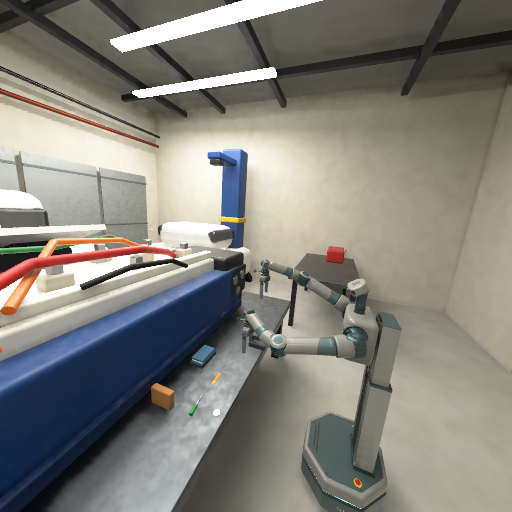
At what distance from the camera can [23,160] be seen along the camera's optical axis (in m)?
3.90

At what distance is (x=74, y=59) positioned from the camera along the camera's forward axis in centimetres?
420.4

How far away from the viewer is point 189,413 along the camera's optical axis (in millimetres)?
1182

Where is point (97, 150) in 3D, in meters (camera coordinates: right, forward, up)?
(-3.820, 5.140, 2.543)

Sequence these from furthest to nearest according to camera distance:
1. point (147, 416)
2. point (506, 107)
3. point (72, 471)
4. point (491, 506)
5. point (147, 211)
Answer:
point (147, 211)
point (506, 107)
point (491, 506)
point (147, 416)
point (72, 471)

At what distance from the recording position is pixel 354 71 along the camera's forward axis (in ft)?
13.16

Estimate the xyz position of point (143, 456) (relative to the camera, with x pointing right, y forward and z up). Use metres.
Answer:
(-0.518, 0.982, -0.923)

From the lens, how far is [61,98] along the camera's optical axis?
14.370ft

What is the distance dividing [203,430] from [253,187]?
17.789 feet

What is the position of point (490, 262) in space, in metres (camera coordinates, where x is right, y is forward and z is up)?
(3.920, 3.565, -0.109)

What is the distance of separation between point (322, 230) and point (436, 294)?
9.275 feet

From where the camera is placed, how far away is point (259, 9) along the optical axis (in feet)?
8.15

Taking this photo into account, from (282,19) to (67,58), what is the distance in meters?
4.27

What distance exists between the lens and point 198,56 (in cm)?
388.7

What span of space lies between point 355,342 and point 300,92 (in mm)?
5584

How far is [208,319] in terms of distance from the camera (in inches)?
73.06

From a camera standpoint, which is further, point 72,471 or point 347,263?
point 347,263

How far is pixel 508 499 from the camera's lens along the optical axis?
1556 millimetres

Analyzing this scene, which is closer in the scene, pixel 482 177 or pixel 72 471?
pixel 72 471

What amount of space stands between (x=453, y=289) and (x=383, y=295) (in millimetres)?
1294

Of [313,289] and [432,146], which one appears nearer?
[313,289]

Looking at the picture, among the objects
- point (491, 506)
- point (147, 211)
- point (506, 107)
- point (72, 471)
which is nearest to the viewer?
point (72, 471)

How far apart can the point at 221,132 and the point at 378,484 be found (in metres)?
6.80
